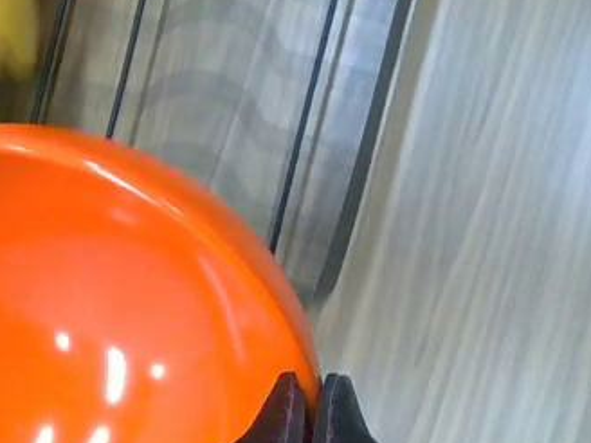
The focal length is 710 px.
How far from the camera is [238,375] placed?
159mm

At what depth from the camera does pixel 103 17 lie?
1.246 ft

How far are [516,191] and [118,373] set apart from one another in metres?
0.229

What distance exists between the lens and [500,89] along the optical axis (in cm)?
34.7

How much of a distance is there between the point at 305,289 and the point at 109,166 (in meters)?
0.232

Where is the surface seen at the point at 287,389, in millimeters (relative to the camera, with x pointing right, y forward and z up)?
(-1, 129, -31)

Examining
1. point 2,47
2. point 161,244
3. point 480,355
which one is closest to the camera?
point 161,244

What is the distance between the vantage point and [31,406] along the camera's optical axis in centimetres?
17.6

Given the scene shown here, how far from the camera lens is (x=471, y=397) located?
1.093 feet

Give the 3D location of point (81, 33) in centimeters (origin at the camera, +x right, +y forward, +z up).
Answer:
(-10.8, 38.1, 9.5)

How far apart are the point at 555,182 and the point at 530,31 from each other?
0.075m

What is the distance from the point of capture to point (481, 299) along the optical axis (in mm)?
338

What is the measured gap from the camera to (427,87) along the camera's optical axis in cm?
35.3

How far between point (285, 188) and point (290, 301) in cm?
22.0

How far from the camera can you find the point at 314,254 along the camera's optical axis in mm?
351

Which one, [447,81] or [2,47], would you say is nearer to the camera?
[2,47]

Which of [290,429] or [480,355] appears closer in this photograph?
[290,429]

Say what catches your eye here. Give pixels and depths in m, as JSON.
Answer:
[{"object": "orange bowl", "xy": [18, 330], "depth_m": 0.176}]
